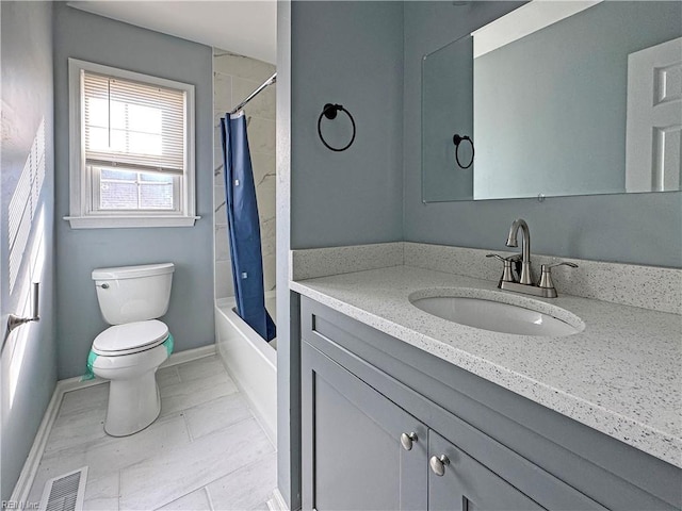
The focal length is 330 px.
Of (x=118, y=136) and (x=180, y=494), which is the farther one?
(x=118, y=136)

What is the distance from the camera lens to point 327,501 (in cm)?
107

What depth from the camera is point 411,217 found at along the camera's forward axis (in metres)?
1.51

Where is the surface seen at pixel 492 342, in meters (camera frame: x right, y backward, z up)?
(0.29, -0.62, -0.16)

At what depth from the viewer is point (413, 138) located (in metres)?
1.48

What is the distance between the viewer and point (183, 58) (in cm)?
245

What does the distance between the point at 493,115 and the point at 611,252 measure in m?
0.63

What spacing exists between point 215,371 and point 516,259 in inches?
86.4

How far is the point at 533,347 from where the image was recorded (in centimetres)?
59

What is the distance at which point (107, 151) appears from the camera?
222 centimetres

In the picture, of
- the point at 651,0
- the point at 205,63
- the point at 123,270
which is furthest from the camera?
the point at 205,63

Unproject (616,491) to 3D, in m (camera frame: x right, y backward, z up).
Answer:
(0.36, -0.43, -0.31)

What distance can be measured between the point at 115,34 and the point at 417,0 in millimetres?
2047

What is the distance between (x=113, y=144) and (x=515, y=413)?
2.71 meters

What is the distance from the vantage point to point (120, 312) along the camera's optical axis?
214 centimetres

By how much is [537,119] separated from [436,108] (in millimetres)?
432

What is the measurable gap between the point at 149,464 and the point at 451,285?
5.23 feet

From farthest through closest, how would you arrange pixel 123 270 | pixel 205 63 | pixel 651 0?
pixel 205 63, pixel 123 270, pixel 651 0

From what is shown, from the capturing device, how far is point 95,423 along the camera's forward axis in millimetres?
1834

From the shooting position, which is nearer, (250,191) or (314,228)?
(314,228)

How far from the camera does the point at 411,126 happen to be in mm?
1484

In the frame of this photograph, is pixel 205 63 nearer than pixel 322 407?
No

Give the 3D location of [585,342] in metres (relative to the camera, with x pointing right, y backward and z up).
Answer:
(0.46, -0.62, -0.16)
